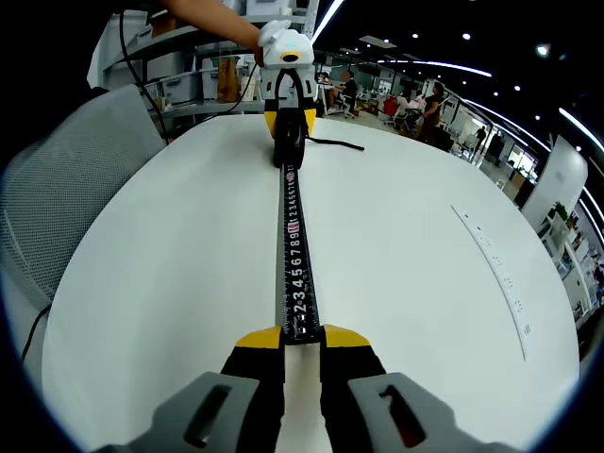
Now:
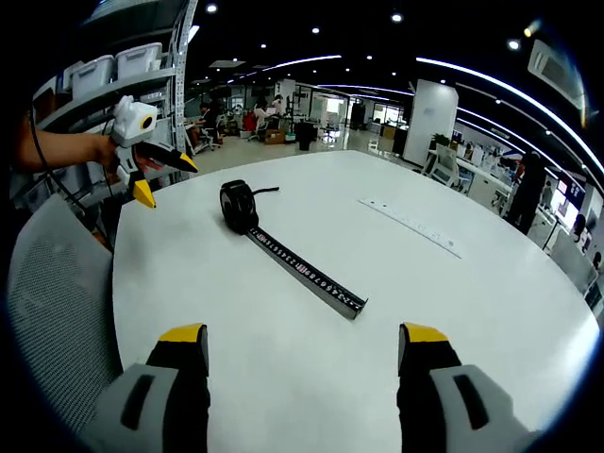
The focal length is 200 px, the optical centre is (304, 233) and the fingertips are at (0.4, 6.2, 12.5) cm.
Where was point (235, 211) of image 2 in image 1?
[281, 137]
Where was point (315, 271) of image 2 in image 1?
[303, 239]
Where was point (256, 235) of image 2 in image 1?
[287, 172]
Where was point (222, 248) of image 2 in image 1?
[249, 173]
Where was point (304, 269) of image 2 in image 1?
[295, 229]
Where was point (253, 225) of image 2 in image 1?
[294, 161]
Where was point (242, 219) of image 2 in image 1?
[285, 150]
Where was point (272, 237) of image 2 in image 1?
[298, 180]
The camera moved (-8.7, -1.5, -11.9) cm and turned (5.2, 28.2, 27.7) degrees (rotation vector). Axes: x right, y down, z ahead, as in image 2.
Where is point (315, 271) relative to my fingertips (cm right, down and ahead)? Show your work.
Same point in image 1: (303, 239)
Lens distortion: small
Corrected for the turn = (303, 239) rotated by (-5.2, -28.2, -27.7) degrees = (208, 285)
Disparity in x = 208 - 315 = -107 px
Pixels from centre = 208 - 304 = -96 px
Depth = (focal length * move right - pixels from centre * move ahead) / disparity = (200 * (-8.7) - (-96) * (-11.9)) / (-107) = (-1740 - 1142.4) / (-107) = -2882.4 / (-107) = 26.9 cm
Right of the camera = (x - centre x) * depth / focal length = (315 - 304) * 26.9 / 200 = 1.5 cm
Down from the camera = (y - centre y) * depth / focal length = (271 - 233) * 26.9 / 200 = 5.1 cm
From the fingertips = (right, down, depth) - fingertips = (1.5, 5.1, 26.9) - (0.4, 6.2, 12.5) = (1.1, -1.1, 14.4) cm
If I closed now, would that point be between the fingertips? no
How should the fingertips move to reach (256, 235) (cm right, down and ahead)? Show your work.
Same point in image 1: (287, 172)
Lens distortion: small
Corrected for the turn = (287, 172) rotated by (-5.2, -28.2, -27.7) degrees = (150, 224)
Disparity in x = 150 - 256 = -106 px
Pixels from centre = 150 - 304 = -154 px
Depth = (focal length * move right - pixels from centre * move ahead) / disparity = (200 * (-8.7) - (-154) * (-11.9)) / (-106) = (-1740 - 1832.6) / (-106) = -3572.6 / (-106) = 33.7 cm
Right of the camera ~ -8.4 cm
Down from the camera ~ 0.4 cm
From the fingertips = (right, down, depth) - fingertips = (-8.4, 0.4, 33.7) - (0.4, 6.2, 12.5) = (-8.8, -5.8, 21.2) cm
If I closed now, would that point be between the fingertips? no
